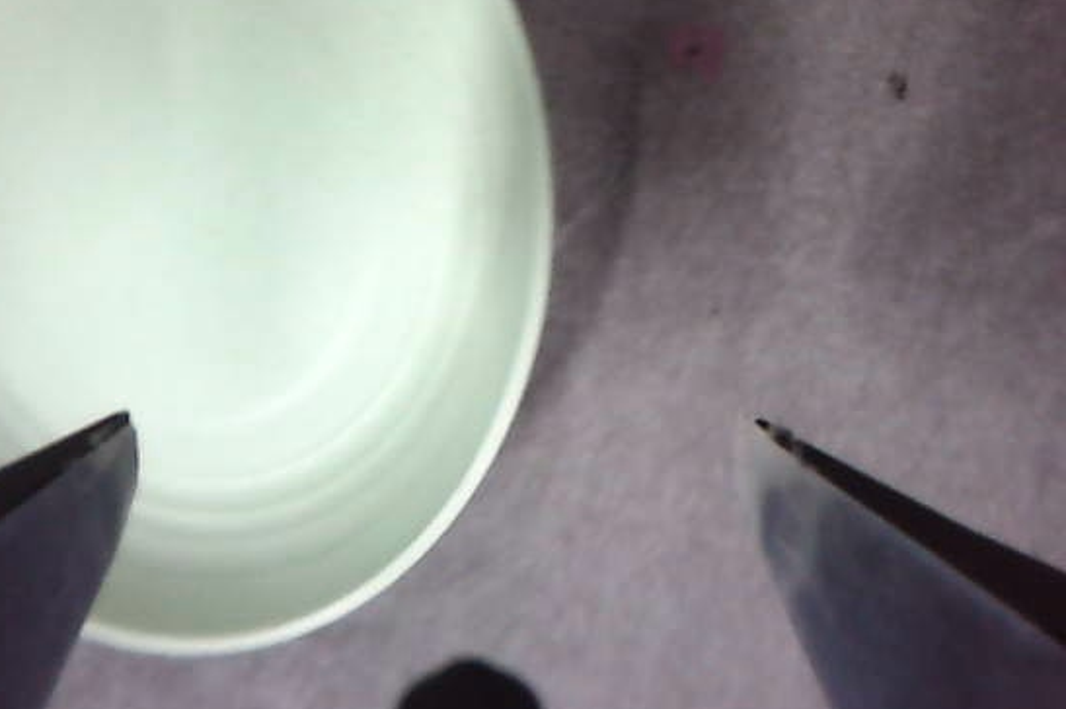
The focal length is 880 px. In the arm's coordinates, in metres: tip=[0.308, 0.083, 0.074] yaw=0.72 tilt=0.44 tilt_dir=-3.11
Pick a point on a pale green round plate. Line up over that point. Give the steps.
Pale green round plate: pixel (184, 145)
Spot straight below the gripper: (555, 360)
Gap right in the picture ≈ -0.093 m
Gap up in the picture ≈ 0.047 m
Picture right, in the arm's axes = (cos(yaw), sin(yaw)) = (cos(0.72), sin(0.72)) = (0.752, 0.659)
Picture up, in the arm's axes = (-sin(yaw), cos(yaw)) = (-0.659, 0.752)
Move = gap right * picture right + gap up * picture up = -0.093 * (0.752, 0.659) + 0.047 * (-0.659, 0.752) = (-0.101, -0.026) m
New position = tip + move = (0.308, 0.083) + (-0.101, -0.026) = (0.207, 0.057) m
Distance to move = sqrt((-0.101)^2 + (-0.026)^2) = 0.104 m
Lined up to begin with (within 0.02 m)? 0.104 >= 0.02, so no
